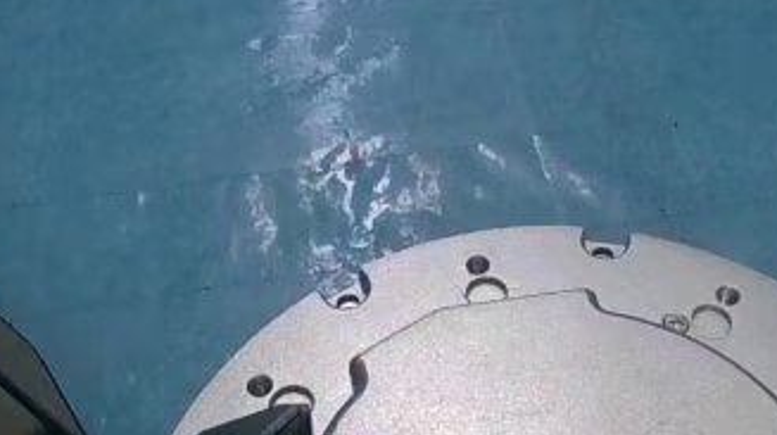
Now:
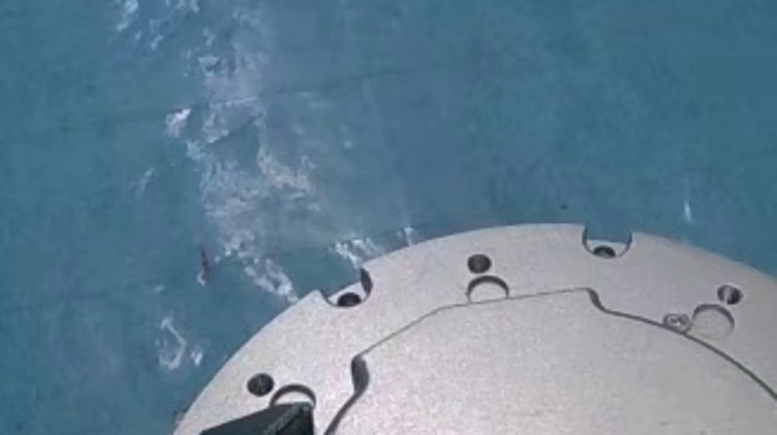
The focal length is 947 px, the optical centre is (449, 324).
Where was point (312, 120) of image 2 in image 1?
[450, 44]
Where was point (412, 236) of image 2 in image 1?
[537, 145]
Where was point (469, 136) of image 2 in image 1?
[591, 64]
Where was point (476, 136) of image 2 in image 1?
[597, 64]
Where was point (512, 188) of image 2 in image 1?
[628, 109]
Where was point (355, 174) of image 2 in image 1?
[487, 90]
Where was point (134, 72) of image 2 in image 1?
out of view
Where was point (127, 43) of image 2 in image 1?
out of view
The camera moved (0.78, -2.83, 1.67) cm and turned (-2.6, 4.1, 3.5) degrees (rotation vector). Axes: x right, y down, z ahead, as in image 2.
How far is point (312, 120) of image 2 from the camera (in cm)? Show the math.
Same point in image 1: (450, 44)
Lens distortion: small
Without the rotation = (450, 44) rotated by (2.6, -4.1, -3.5) degrees = (363, -2)
Disparity in y = -2 - 120 = -122 px
Pixels from centre = -2 - 324 = -326 px
Depth = (focal length · move down - pixels from centre · move ahead) / disparity = (947 · (-2.83) - (-326) · 1.67) / (-122) = (-2680.01 - (-544.42)) / (-122) = -2135.59 / (-122) = 17.5 cm
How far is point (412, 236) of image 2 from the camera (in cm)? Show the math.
Same point in image 1: (537, 145)
Lens distortion: small
Without the rotation = (537, 145) rotated by (2.6, -4.1, -3.5) degrees = (457, 98)
Disparity in y = 98 - 236 = -138 px
Pixels from centre = 98 - 324 = -226 px
Depth = (focal length · move down - pixels from centre · move ahead) / disparity = (947 · (-2.83) - (-226) · 1.67) / (-138) = (-2680.01 - (-377.42)) / (-138) = -2302.59 / (-138) = 16.7 cm
